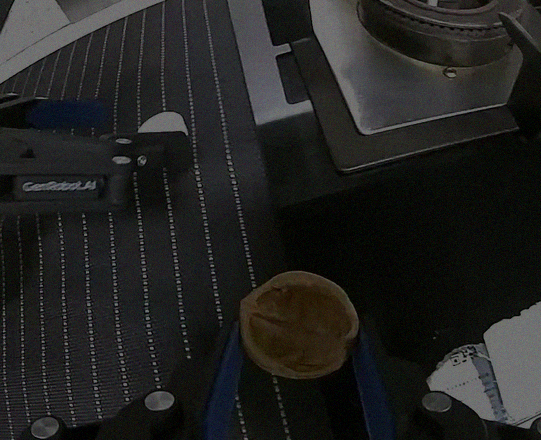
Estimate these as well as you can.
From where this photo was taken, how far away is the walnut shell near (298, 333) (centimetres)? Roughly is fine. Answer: 12 centimeters
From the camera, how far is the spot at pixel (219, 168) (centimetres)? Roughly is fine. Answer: 23 centimeters
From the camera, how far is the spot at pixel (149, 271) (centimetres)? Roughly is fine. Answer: 21 centimeters
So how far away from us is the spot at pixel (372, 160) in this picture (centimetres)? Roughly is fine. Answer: 20 centimeters
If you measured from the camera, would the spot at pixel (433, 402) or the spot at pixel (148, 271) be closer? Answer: the spot at pixel (433, 402)
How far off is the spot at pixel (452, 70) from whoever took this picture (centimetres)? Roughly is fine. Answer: 21 centimeters
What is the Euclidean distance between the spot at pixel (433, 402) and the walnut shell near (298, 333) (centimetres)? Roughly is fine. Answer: 5 centimeters
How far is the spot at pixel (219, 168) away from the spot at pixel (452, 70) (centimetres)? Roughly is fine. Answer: 16 centimeters
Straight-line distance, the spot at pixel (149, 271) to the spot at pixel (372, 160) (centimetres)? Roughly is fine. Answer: 13 centimeters
